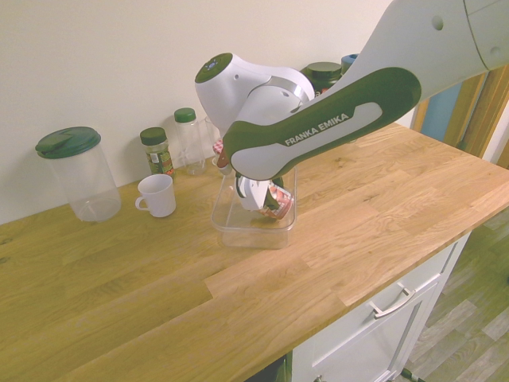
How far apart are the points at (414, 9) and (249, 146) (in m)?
0.217
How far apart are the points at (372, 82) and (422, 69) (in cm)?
4.5
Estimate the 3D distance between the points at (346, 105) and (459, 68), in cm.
10.2
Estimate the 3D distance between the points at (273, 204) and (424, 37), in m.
0.466
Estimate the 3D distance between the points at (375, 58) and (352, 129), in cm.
7.2
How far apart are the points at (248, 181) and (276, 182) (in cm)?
18.9
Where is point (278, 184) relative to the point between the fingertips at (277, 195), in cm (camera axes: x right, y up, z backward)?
0.4, 2.6, -0.6
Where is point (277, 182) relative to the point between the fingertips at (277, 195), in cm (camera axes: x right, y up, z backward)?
0.0, 3.0, -0.2
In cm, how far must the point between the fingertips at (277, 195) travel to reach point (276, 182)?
3.0
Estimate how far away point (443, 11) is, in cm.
26.3
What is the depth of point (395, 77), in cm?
28.7
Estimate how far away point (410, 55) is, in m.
0.282
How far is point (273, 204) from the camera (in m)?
0.700
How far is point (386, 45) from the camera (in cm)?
29.2
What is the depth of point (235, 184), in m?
0.561
